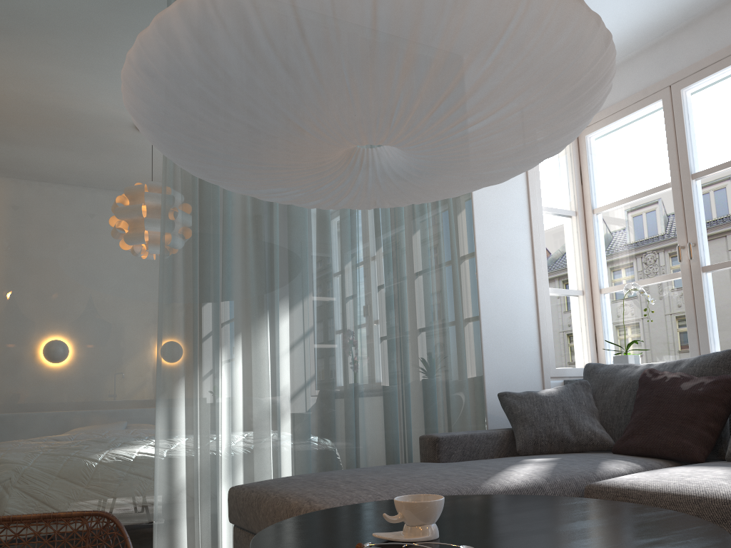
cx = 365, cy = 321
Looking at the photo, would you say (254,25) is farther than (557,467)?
No

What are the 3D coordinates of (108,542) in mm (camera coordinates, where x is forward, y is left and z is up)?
(2520, 1027, -883)

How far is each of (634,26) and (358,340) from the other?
2.41 meters

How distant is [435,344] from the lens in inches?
136

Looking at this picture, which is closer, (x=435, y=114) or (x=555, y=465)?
(x=435, y=114)

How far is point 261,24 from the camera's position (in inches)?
54.2

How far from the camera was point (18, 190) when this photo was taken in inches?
99.7

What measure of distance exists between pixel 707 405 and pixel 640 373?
1.63 ft

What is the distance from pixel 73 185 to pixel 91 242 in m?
0.25

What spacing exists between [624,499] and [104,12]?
9.49 feet

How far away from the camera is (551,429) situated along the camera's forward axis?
119 inches

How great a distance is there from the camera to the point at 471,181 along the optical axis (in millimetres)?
2168

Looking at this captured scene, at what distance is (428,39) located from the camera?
55.4 inches

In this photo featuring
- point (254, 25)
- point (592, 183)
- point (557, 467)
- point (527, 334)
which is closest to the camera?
point (254, 25)

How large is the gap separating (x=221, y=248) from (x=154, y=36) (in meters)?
1.47

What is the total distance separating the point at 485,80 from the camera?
5.09ft

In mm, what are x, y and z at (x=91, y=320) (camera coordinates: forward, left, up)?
(2600, 1128, 3)

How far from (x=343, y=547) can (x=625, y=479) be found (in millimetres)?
1461

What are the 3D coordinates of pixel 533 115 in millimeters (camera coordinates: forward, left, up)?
(1742, -464, 569)

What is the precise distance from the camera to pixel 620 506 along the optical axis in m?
1.35

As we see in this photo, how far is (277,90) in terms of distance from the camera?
153 cm

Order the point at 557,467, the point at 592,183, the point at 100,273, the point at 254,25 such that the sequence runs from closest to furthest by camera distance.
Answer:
the point at 254,25 < the point at 557,467 < the point at 100,273 < the point at 592,183
